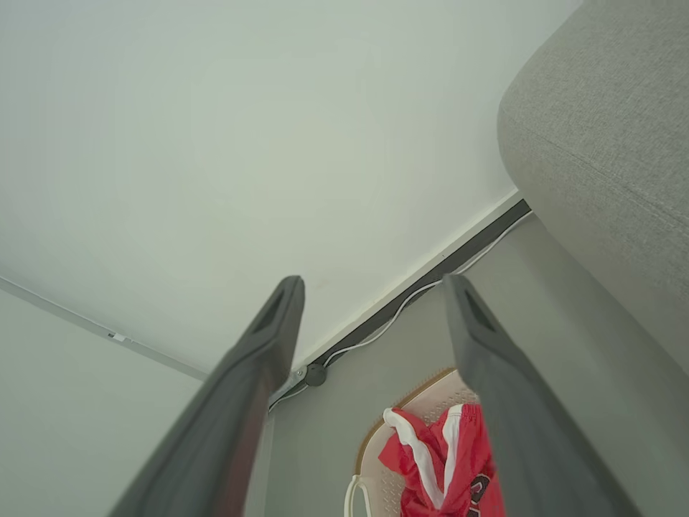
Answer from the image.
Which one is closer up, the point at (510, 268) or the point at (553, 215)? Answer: The point at (553, 215).
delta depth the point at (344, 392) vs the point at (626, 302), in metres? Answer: 0.480 metres.
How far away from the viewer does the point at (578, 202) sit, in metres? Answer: 0.287 metres.
